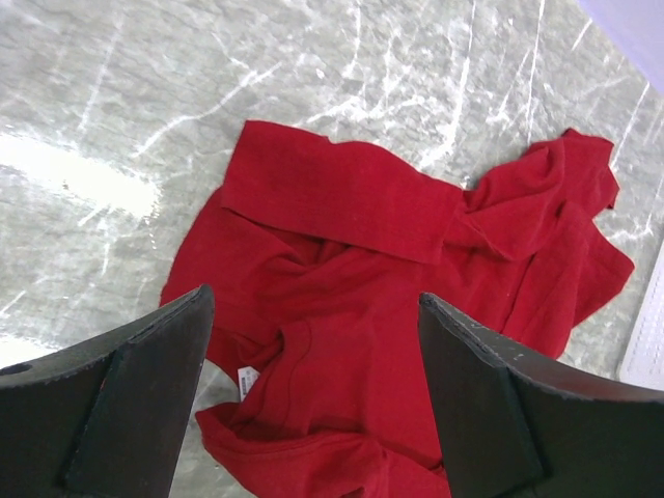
| TCP to the red cloth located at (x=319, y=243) along tool axis (inches) | 4.9 |
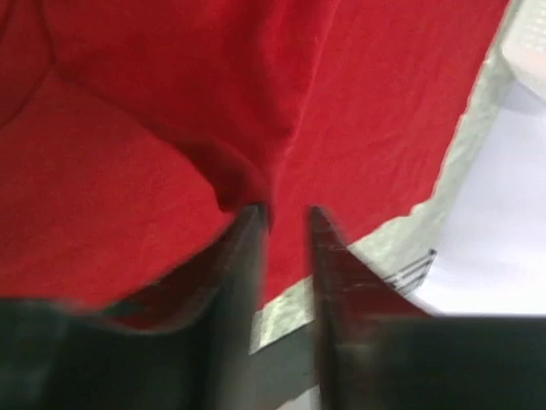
| TCP to the red cloth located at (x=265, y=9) along tool axis (inches) | 4.2 |
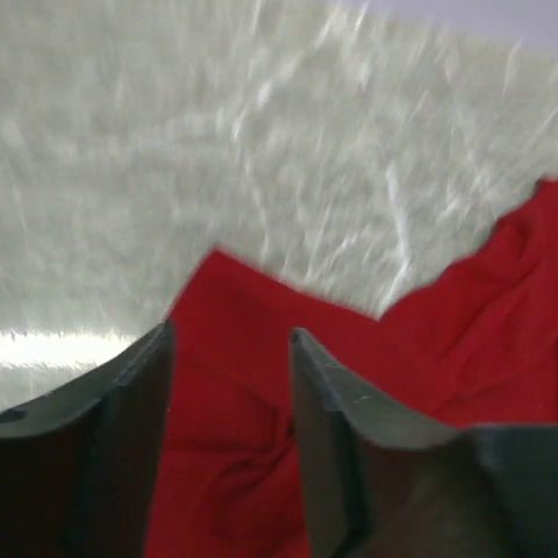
| TCP to the red cloth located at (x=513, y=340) along tool axis (inches) | 4.5 |
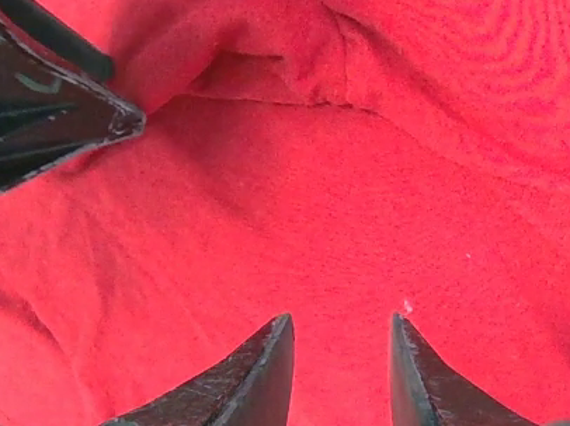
| TCP to the red cloth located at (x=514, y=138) along tool axis (inches) | 3.0 |
